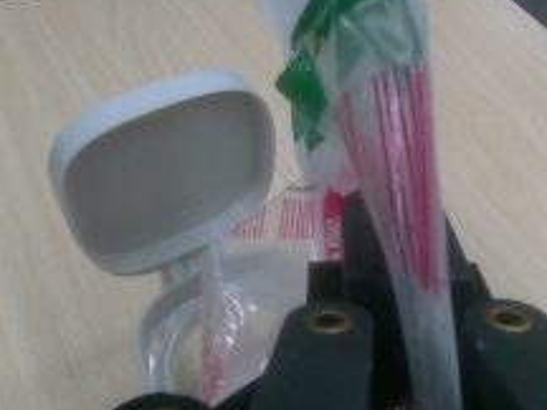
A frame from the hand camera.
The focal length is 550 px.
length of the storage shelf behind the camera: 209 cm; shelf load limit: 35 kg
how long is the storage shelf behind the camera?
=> the storage shelf is 209 cm long.
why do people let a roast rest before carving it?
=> resting helps the meat hold on to its juices when it's cut.
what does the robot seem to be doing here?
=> it looks like it's moving plastic packets into or out of an open container.
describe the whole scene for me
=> a black gripper is holding a see-through plastic packet with pinkish-red stripes and some green on it. behind it, a clear container with a raised pale grey lid sits on a light wood-look surface, with more striped plastic wrapping at its opening. the picture is a bit blurry.
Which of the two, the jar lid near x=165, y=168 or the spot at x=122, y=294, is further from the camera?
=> spot at x=122, y=294
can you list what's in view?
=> plastic packets, a clear container, a pale grey lid, black gripper fingers, a wood-look surface
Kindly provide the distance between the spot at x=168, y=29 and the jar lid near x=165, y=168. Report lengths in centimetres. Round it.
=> 30
